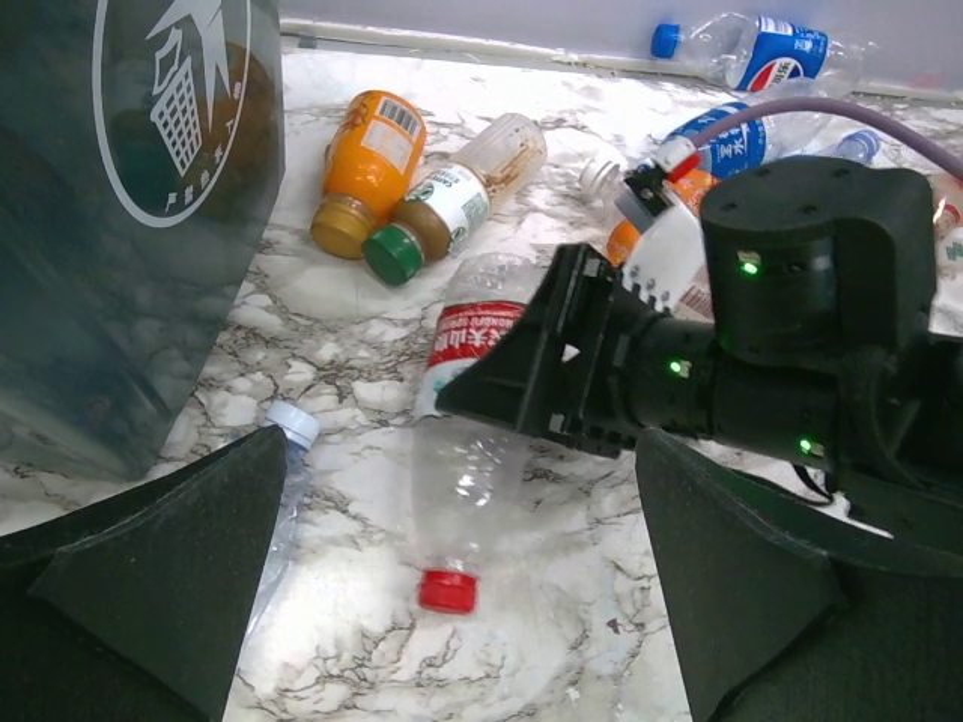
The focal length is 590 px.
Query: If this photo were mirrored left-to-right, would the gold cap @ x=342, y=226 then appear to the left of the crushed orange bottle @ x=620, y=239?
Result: no
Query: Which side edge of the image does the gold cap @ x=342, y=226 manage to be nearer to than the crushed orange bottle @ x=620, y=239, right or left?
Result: left
